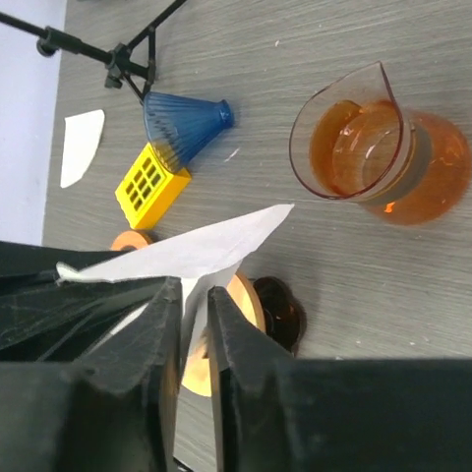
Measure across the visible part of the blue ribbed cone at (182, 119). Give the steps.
Physical size ~ 7.4 cm
Edge pixels: (160, 93), (205, 145)
Size in the image = sqrt((205 - 160)**2 + (145 - 93)**2) = 69 px
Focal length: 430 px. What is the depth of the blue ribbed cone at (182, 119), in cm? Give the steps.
Distance = focal length * physical size / size in the image = 430 * 7.4 / 69 = 46.1 cm
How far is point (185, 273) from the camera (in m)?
0.152
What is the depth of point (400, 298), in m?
0.349
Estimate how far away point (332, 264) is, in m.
0.392
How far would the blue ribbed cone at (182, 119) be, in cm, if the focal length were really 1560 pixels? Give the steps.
Distance = focal length * physical size / size in the image = 1560 * 7.4 / 69 = 167.3 cm
